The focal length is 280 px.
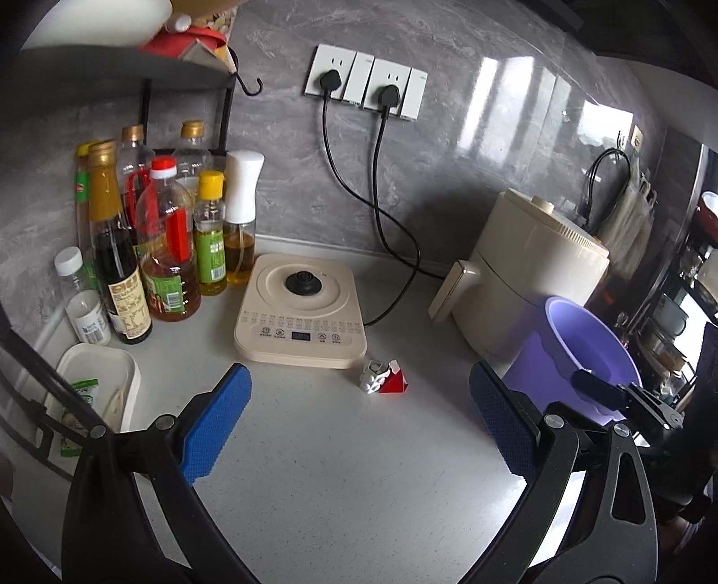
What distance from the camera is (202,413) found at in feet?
0.23

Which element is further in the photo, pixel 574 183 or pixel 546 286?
pixel 574 183

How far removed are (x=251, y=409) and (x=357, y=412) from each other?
0.12 m

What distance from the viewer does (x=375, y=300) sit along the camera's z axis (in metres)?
0.48

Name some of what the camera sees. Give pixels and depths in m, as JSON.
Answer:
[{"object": "crumpled white wrapper", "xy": [371, 380], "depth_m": 0.308}, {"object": "small red folded carton", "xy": [395, 384], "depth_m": 0.322}, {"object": "beige induction cooker", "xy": [301, 308], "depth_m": 0.381}, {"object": "bare grey tabletop", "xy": [341, 485], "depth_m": 0.221}]

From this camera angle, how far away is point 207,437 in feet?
0.23

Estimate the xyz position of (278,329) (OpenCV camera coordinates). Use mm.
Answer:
(-101, 52, 337)

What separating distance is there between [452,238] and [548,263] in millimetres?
235

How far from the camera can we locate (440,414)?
1.049 feet

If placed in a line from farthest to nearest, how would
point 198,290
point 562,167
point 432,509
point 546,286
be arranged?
point 562,167
point 198,290
point 546,286
point 432,509

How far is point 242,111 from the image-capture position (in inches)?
13.07

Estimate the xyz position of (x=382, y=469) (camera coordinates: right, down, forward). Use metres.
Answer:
(0.026, 0.189, 0.245)

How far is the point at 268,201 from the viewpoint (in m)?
0.43

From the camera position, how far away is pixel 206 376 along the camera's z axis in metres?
0.28

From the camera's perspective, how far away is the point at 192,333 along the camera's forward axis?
0.32 meters

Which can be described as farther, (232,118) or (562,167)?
(562,167)

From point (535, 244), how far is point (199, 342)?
0.47m

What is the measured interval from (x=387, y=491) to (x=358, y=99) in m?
0.50
